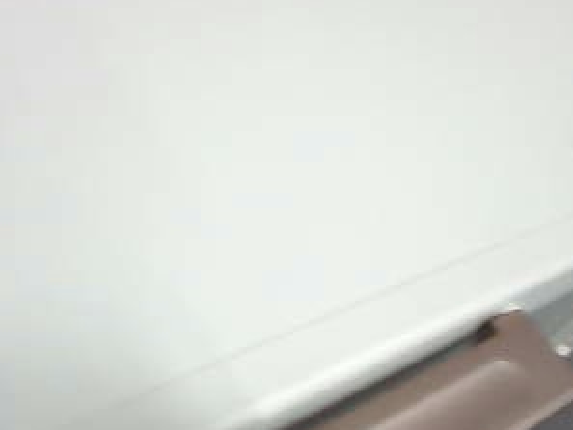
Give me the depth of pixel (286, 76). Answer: Pixel (286, 76) appears at a camera distance of 22.1 centimeters.
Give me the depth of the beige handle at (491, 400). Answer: The beige handle at (491, 400) appears at a camera distance of 19.8 centimeters.
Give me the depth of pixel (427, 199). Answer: Pixel (427, 199) appears at a camera distance of 21.2 centimeters.
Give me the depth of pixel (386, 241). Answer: Pixel (386, 241) appears at a camera distance of 19.8 centimeters.
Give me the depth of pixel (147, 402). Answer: Pixel (147, 402) appears at a camera distance of 15.2 centimeters.
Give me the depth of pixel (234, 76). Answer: Pixel (234, 76) appears at a camera distance of 21.4 centimeters.
